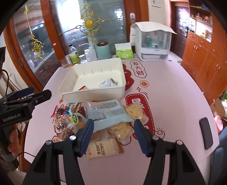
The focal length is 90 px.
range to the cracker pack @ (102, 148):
0.25 meters.
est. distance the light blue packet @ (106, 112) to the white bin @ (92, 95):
0.12 meters.
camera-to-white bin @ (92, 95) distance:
0.36 meters.
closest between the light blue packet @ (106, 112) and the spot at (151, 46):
The light blue packet @ (106, 112).
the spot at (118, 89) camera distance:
0.33 meters.
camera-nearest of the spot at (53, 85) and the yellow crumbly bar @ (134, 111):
The yellow crumbly bar @ (134, 111).
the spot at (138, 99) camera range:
0.37 meters.
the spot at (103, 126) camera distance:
0.25 meters.
